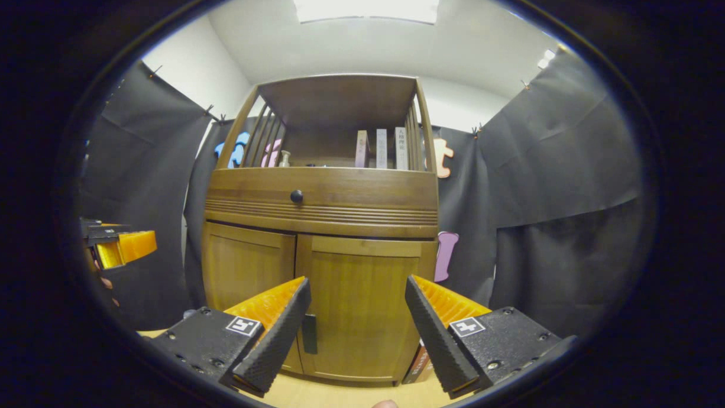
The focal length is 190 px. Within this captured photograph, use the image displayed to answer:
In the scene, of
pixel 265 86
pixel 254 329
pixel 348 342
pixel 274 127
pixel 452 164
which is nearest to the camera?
pixel 254 329

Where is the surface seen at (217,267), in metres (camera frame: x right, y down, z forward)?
(-0.363, 0.182, 0.351)

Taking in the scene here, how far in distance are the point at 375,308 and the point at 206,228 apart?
0.467 meters

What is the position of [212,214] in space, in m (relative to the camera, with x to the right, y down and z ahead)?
(-0.385, 0.031, 0.377)

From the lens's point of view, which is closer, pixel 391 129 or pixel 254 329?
pixel 254 329

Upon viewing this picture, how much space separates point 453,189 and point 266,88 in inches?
43.02

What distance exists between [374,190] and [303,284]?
0.285 metres

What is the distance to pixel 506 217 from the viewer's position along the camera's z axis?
0.741m

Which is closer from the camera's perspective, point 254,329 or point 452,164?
point 254,329

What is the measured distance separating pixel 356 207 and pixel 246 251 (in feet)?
0.909

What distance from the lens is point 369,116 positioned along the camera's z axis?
712 millimetres

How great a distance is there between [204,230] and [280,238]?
0.788 ft

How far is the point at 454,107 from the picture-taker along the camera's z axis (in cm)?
126.3

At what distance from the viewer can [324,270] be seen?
35.3 cm

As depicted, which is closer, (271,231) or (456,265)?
(271,231)

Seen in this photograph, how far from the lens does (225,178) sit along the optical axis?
40.4cm

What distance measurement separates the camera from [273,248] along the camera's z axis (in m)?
0.366

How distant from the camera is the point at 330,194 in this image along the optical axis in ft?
1.282

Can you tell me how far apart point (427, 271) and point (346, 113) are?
0.697 metres

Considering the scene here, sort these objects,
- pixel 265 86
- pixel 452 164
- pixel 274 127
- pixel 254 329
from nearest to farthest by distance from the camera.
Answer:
pixel 254 329 → pixel 265 86 → pixel 274 127 → pixel 452 164

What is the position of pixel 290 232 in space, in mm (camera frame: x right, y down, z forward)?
(-152, 69, 377)

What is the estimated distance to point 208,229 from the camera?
1.210 feet

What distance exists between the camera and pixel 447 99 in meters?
1.291
